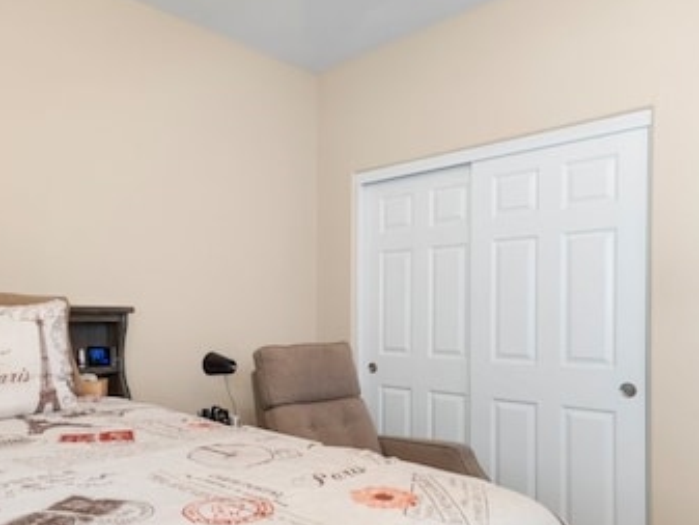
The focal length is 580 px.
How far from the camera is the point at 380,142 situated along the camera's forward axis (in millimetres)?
3374

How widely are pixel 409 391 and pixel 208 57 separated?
208 centimetres

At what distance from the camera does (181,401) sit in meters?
2.72

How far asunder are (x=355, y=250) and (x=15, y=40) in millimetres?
2028

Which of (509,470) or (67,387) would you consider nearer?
(67,387)

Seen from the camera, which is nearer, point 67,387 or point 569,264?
point 67,387

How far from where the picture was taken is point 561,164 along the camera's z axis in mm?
2775

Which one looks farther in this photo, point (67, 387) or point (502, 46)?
point (502, 46)

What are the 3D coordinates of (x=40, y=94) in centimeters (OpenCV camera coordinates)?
(-130, -71, 228)

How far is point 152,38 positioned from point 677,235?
2.42m

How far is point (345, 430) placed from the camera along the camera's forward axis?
256 centimetres

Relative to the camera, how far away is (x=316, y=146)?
368cm

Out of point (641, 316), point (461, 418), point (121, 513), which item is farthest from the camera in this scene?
point (461, 418)

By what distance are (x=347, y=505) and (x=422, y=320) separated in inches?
89.3

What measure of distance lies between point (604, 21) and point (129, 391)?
2.56 metres

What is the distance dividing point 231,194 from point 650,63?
1.91 metres

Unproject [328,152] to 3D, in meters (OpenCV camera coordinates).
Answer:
(-0.16, -0.66, 3.62)

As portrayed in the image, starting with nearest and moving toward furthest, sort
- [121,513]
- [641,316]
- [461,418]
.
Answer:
[121,513] < [641,316] < [461,418]

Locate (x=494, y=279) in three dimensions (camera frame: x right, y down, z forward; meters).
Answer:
(0.66, 0.09, 2.92)

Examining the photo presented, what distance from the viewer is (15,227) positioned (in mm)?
2150

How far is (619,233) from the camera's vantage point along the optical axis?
8.62 ft

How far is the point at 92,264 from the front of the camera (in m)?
2.41

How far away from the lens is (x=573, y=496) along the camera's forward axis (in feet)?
8.59
